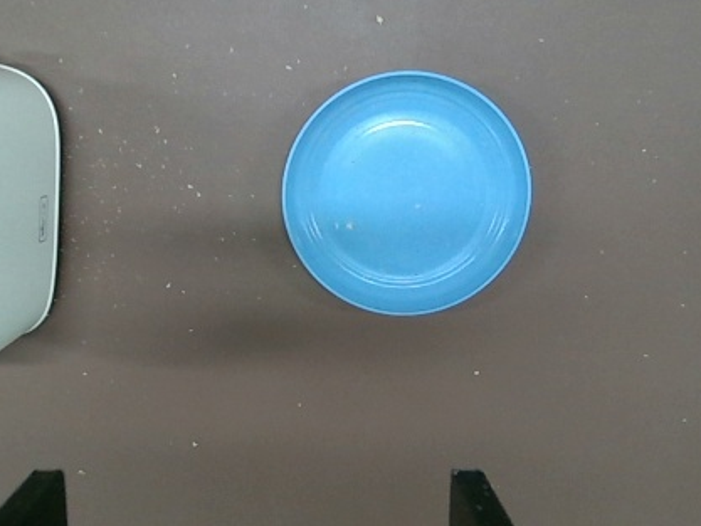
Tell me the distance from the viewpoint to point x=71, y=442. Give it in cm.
60.0 cm
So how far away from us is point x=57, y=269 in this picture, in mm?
557 mm
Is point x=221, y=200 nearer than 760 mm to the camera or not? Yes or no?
yes
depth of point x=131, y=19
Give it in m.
0.507 m
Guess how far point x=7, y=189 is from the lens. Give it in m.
0.438 m
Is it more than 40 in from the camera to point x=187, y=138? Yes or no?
no
